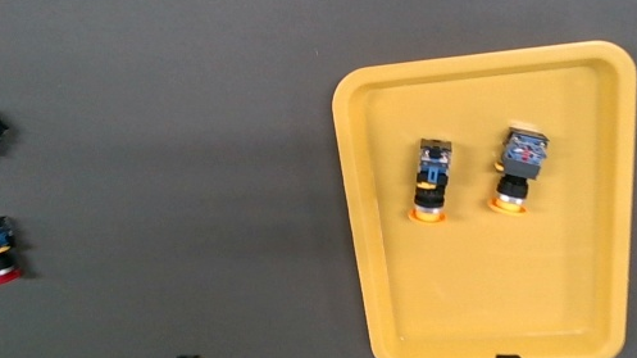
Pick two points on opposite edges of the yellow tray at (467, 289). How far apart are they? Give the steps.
Actual size ≈ 26.5 cm
Edge pixels: (352, 231), (631, 199)
Apparent size = √((631 - 352)² + (231 - 199)²) = 281 px
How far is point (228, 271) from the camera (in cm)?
56.8
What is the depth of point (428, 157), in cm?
45.7
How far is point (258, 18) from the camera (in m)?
0.467
